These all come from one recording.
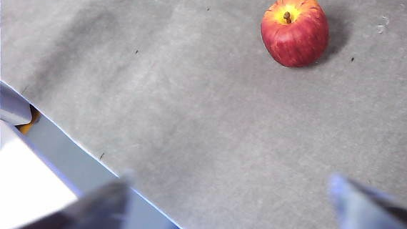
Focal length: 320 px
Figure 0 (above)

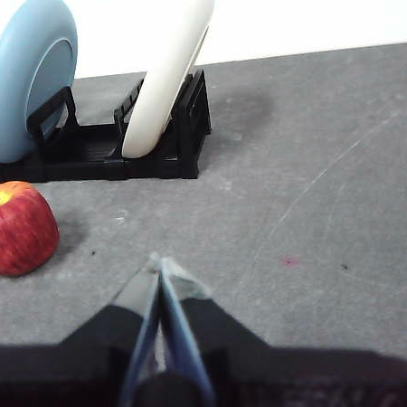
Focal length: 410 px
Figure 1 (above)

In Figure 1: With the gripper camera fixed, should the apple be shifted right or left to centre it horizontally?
Right.
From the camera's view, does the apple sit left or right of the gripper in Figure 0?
Right.
